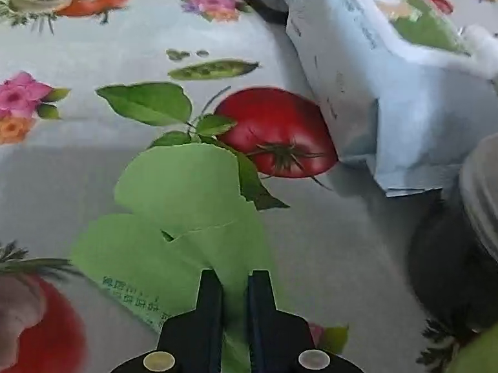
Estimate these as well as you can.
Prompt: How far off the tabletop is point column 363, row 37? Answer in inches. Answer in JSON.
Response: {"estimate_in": 2.3}

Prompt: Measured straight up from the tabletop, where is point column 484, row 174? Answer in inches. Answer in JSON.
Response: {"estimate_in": 2.4}

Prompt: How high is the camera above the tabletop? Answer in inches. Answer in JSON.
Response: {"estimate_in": 5.4}

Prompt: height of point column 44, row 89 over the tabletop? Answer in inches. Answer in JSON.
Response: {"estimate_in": 0.0}

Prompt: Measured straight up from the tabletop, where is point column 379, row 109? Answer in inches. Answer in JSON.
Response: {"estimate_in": 1.9}

